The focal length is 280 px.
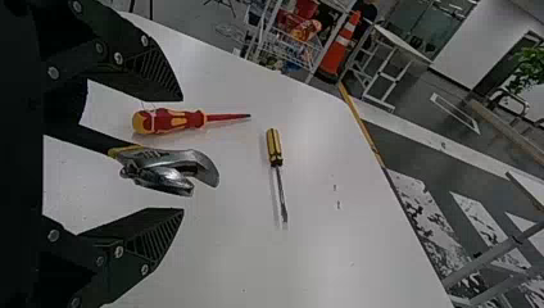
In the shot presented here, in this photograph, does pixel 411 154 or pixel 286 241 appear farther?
pixel 411 154

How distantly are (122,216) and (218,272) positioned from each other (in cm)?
10.4

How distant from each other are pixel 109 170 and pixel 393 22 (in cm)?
768.0

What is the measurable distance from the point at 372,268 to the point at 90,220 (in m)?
0.311

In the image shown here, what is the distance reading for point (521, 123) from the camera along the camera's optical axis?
6072 mm

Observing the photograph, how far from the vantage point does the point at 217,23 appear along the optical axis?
10.881 ft

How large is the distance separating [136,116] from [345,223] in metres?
0.304

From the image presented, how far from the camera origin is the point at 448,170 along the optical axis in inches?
112.80

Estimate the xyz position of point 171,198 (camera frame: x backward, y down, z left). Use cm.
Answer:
(-29.6, 4.8, 11.2)

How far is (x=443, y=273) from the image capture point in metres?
1.580

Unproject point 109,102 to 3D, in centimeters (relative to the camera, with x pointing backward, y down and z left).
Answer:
(-36.9, -6.8, 22.2)

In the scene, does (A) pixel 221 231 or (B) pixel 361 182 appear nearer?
(A) pixel 221 231

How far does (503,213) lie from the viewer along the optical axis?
261.1cm

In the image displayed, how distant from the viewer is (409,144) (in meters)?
2.958

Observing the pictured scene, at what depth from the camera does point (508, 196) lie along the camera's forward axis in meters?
3.022

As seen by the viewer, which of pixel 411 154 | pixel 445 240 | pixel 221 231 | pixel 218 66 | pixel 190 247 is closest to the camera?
pixel 190 247

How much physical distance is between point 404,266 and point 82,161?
1.332 feet

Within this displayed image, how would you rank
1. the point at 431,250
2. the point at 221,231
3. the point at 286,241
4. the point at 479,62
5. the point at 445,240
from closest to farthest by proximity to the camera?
the point at 221,231 → the point at 286,241 → the point at 431,250 → the point at 445,240 → the point at 479,62

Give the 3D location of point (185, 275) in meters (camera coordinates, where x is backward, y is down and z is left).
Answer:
(-0.242, 0.107, 0.079)

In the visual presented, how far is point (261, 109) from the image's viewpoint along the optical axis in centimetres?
53.5

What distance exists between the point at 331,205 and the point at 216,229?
0.595 feet

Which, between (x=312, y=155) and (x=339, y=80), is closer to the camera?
(x=312, y=155)

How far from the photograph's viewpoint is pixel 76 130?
7.06 inches
